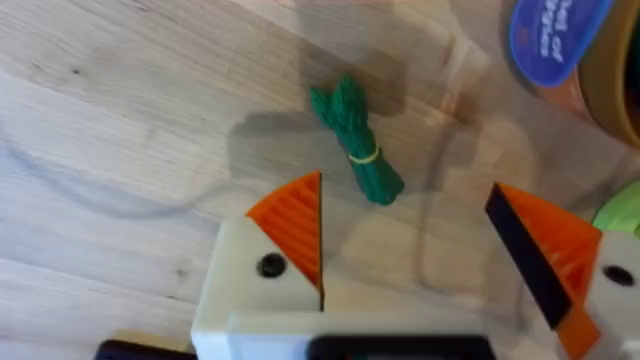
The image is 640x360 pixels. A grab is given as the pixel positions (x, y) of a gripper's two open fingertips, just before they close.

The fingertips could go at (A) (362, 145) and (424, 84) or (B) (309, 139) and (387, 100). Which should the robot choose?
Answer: B

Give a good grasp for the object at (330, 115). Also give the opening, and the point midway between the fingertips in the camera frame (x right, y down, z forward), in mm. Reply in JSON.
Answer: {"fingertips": [[330, 159], [386, 126]], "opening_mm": 45, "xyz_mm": [29, -28, 255]}

